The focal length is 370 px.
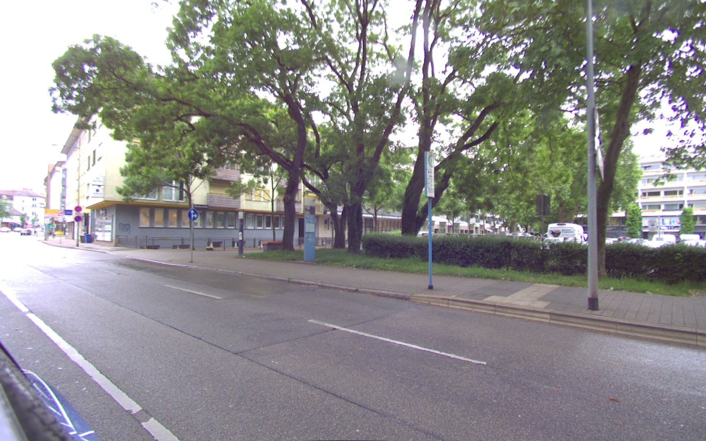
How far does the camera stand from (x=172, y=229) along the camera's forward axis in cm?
3576

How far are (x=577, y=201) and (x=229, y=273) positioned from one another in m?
52.3

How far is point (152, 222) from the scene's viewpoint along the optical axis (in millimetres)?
34333

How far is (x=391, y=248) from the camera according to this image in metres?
16.4

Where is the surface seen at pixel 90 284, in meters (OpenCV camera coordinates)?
(-7.19, 1.79, 10.26)

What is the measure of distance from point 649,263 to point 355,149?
16.5m

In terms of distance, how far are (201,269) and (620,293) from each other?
1423 centimetres

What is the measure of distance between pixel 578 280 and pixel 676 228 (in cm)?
9254

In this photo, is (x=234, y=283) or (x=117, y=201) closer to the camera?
(x=234, y=283)

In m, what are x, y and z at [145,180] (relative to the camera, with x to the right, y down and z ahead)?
(-13.24, -2.46, 24.07)

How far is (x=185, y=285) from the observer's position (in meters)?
10.5

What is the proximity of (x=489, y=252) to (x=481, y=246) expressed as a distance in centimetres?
37

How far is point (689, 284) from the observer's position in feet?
29.9

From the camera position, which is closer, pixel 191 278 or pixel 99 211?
pixel 191 278

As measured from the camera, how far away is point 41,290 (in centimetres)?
889

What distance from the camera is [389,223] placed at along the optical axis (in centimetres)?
6651

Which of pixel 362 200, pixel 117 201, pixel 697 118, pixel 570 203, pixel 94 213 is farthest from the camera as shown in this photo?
pixel 570 203

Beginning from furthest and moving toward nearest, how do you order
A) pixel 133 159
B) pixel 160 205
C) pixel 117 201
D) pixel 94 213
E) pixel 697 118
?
pixel 94 213 > pixel 160 205 > pixel 117 201 > pixel 133 159 > pixel 697 118

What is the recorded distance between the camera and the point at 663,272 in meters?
10.7

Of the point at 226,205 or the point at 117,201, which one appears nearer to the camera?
the point at 117,201

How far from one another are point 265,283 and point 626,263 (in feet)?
36.4

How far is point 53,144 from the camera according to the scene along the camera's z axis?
31627 mm

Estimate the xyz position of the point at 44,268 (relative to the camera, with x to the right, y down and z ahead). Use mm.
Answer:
(-12289, 1937, 14884)
